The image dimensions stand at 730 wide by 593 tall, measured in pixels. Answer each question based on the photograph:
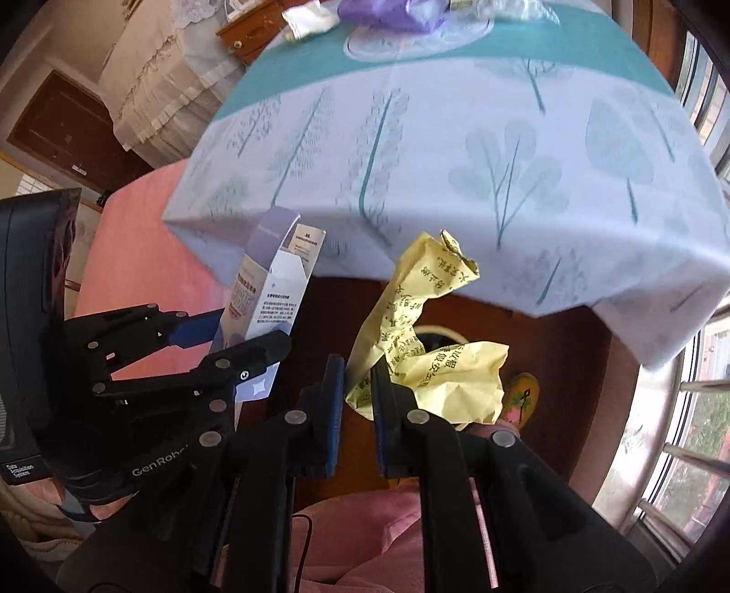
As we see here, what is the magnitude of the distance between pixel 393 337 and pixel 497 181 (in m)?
0.116

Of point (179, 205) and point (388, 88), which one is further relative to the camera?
point (179, 205)

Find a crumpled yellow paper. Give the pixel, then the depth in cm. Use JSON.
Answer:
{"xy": [428, 360], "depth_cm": 12.1}

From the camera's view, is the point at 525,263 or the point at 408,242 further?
the point at 408,242

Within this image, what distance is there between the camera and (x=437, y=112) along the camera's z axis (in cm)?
18.2

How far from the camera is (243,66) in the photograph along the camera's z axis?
94.9 centimetres

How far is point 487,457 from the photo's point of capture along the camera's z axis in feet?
0.198

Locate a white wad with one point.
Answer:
[308, 18]

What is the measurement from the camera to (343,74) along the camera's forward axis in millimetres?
248

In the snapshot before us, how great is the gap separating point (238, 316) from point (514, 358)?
766 mm

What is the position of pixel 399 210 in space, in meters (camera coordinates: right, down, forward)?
(0.028, -0.047, 0.174)

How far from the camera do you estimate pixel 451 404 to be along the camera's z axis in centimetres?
11.6

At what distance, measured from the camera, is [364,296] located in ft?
3.024

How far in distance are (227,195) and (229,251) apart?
193mm

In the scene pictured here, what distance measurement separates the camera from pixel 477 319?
2.487 ft

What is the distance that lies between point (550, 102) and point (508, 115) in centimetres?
4.4

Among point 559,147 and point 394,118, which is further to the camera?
point 394,118

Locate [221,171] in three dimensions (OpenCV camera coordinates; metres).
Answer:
(-0.159, -0.135, 0.286)

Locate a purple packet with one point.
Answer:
(387,13)

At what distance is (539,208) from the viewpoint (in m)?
0.134
